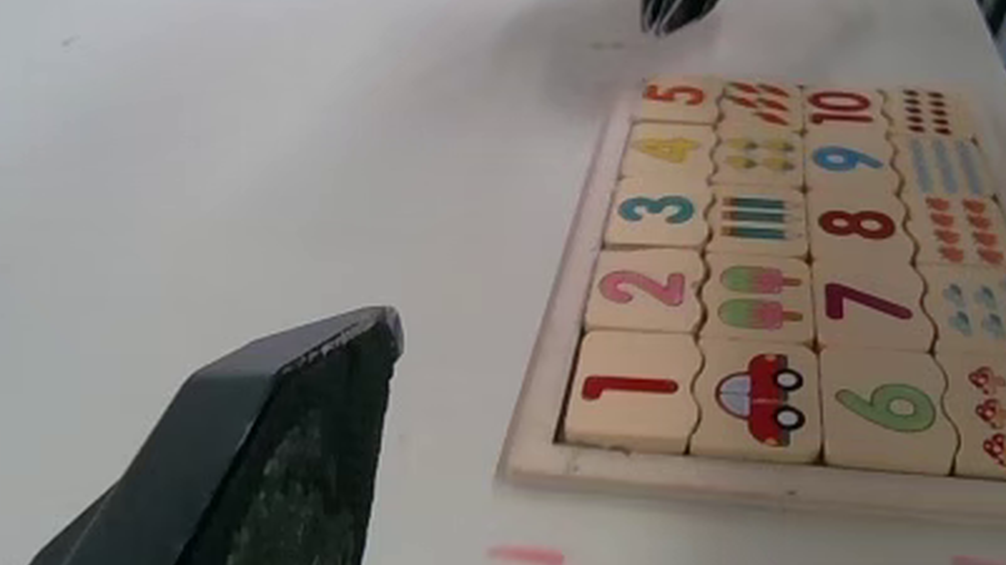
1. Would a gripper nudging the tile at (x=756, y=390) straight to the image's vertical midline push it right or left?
left
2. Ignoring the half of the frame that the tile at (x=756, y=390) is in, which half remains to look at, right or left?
left
